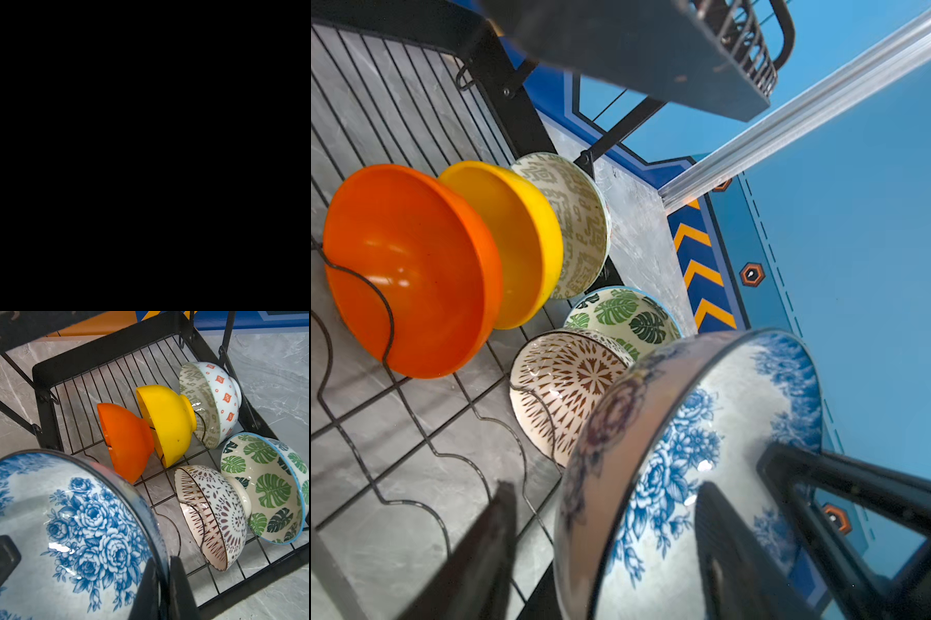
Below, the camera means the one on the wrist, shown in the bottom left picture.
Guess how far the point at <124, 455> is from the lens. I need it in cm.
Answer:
Approximately 23.2 centimeters.
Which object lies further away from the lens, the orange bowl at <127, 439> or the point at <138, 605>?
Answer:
My answer is the orange bowl at <127, 439>.
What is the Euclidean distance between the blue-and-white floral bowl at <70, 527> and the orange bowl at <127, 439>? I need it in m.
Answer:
My estimate is 0.114 meters.
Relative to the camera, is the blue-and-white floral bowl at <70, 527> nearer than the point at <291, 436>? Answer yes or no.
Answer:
yes
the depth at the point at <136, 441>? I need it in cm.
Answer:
Somewhere near 24.2 centimeters.
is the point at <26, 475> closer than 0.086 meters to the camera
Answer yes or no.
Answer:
no
